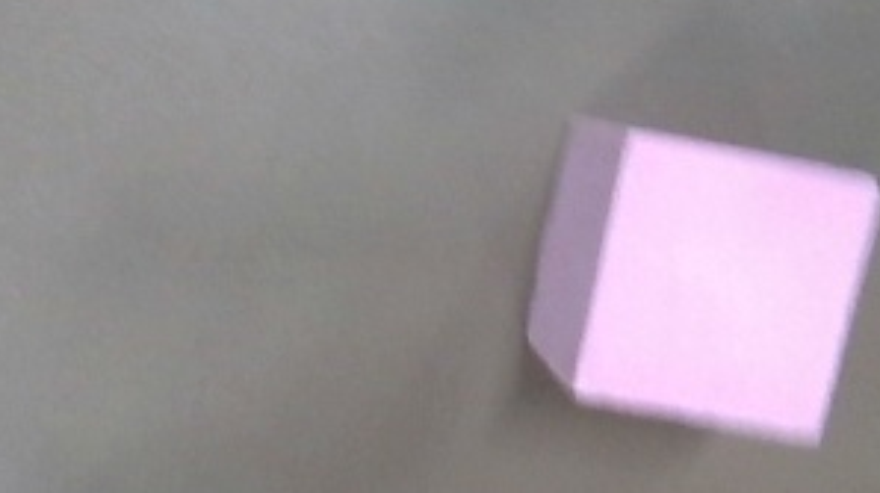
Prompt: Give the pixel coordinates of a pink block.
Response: column 701, row 281

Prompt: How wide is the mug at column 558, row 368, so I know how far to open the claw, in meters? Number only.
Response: can't see any mug

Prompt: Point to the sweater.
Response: not in view

